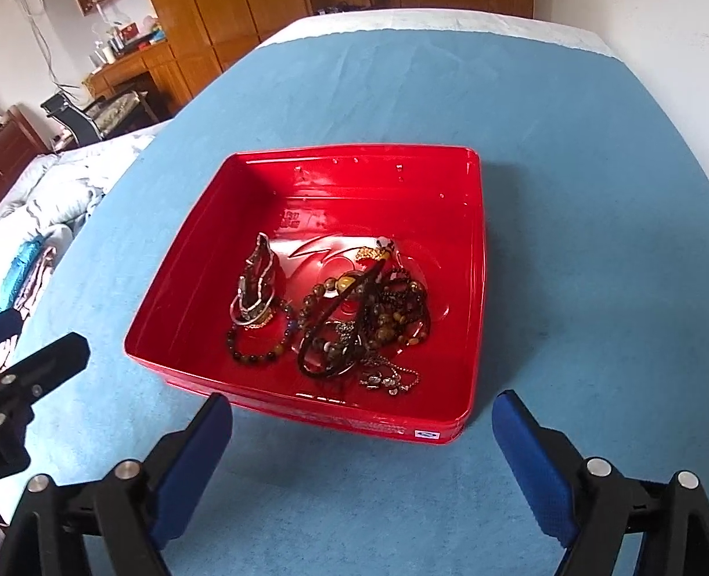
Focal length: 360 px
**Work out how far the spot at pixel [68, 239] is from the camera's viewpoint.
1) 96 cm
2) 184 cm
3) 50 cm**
1

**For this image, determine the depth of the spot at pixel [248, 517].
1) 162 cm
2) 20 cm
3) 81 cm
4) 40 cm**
2

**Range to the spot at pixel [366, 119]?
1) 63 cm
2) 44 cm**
2

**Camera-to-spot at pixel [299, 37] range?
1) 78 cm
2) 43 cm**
1

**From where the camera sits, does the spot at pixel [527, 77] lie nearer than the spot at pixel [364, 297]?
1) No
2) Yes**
1

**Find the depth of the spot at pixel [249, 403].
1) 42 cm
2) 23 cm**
2

